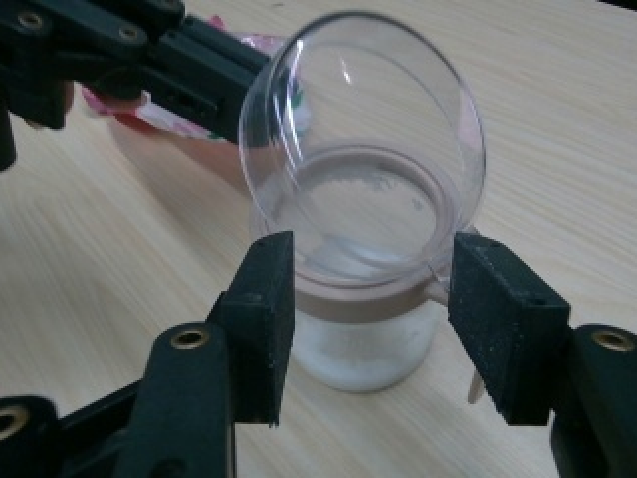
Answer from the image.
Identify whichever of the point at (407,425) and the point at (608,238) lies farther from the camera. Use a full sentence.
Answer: In terms of distance to the camera, between the point at (407,425) and the point at (608,238) the larger belongs to the point at (608,238).
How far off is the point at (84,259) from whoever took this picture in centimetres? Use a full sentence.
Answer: The z-distance from the camera to the point at (84,259) is 28.0 cm.
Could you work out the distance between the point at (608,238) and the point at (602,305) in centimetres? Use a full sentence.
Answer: The point at (608,238) and the point at (602,305) are 5.0 cm apart.
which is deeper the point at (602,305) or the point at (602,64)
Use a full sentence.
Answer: Of the point at (602,305) and the point at (602,64), the camera is farther from the point at (602,64).
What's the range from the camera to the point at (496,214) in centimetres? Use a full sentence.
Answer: The point at (496,214) appears at a camera distance of 27.3 cm.
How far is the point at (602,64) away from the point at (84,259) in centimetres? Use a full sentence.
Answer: The distance of the point at (602,64) from the point at (84,259) is about 43.7 cm.
